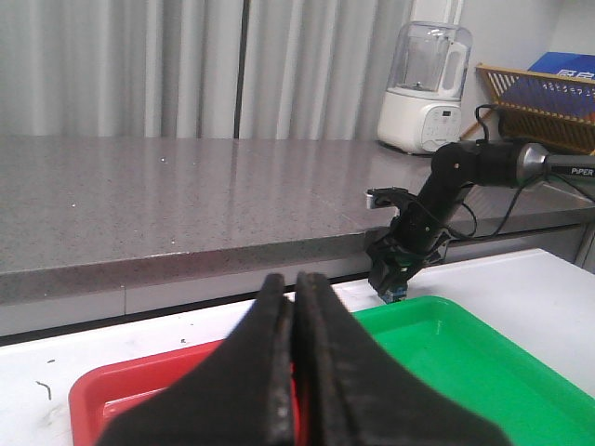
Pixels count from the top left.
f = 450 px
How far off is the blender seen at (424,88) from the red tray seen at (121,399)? 113.9cm
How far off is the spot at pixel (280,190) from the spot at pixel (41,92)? 59.5cm
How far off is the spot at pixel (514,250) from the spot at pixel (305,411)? 103.4cm
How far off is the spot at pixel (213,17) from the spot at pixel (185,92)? 19.9cm
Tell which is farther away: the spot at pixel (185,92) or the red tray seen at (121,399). the spot at pixel (185,92)
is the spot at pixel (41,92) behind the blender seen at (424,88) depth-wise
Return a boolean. false
